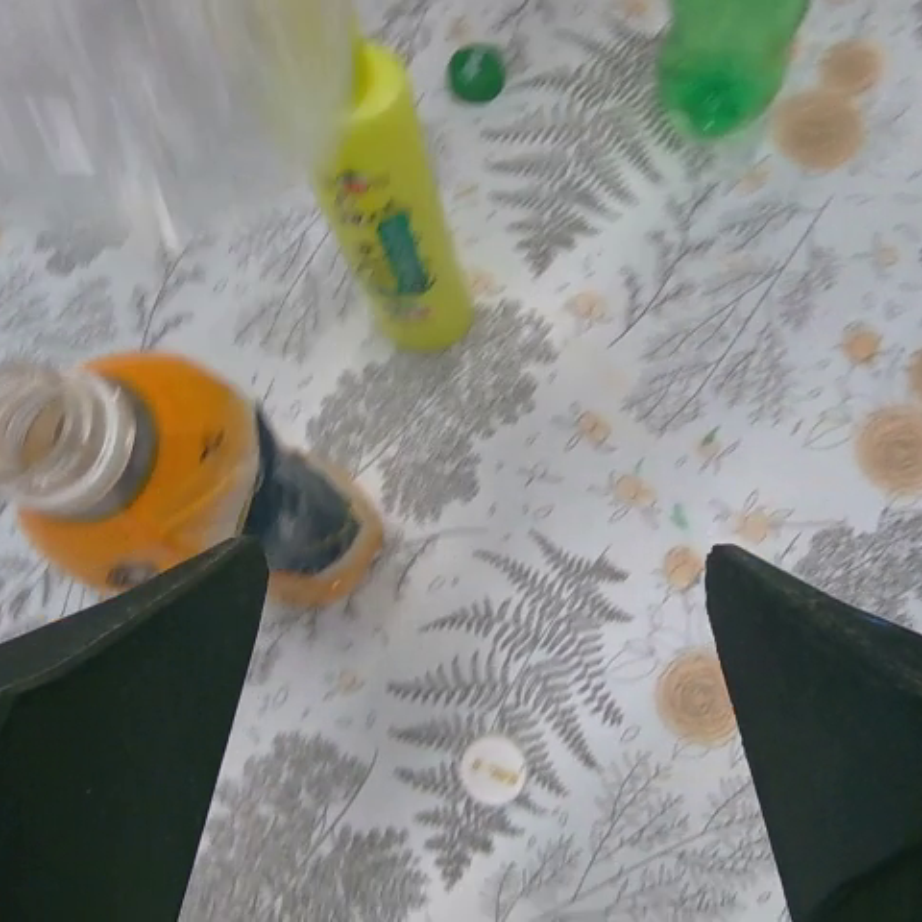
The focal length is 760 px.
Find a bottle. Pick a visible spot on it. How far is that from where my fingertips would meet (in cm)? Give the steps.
Where the fingertips would meet: at (483, 559), depth: about 14.9 cm
Bottle: at (725, 52), depth: about 33.5 cm
Forward = object depth - fingertip depth = 33.5 - 14.9 = 18.6 cm
Right of the fingertips: about 10.7 cm
Down from the fingertips: about -20.4 cm
Straight-line distance = sqrt(forward^2 + right^2 + down^2) = sqrt(18.6^2 + 10.7^2 + (-20.4)^2) = 29.6 cm
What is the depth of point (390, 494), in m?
0.362
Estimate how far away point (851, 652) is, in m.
0.091
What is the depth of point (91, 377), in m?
0.163
